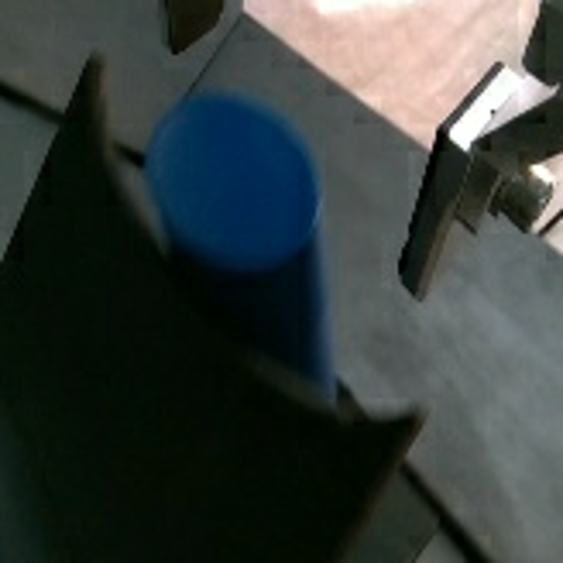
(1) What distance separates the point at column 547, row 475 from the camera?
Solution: ~31.8 cm
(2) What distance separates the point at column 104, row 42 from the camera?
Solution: ~41.8 cm
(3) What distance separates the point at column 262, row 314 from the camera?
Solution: ~12.1 cm
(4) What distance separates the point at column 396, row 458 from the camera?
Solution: ~9.8 cm
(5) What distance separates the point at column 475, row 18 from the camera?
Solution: ~55.1 cm
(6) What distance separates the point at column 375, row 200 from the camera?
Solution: ~43.4 cm
